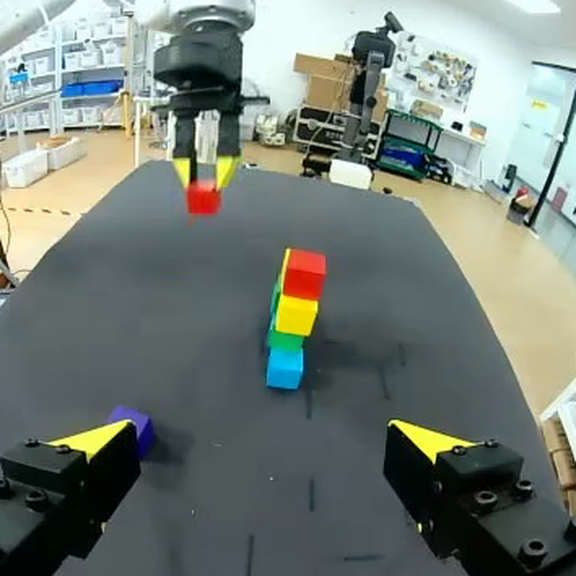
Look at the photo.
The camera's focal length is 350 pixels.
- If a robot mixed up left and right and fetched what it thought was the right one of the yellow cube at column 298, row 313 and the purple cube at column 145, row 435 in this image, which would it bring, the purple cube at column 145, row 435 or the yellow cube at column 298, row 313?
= the purple cube
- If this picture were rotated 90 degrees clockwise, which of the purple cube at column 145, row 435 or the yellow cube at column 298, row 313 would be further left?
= the purple cube
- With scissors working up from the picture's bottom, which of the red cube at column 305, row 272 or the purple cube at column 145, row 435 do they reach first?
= the purple cube
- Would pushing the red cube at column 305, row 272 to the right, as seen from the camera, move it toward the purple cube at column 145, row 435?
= no
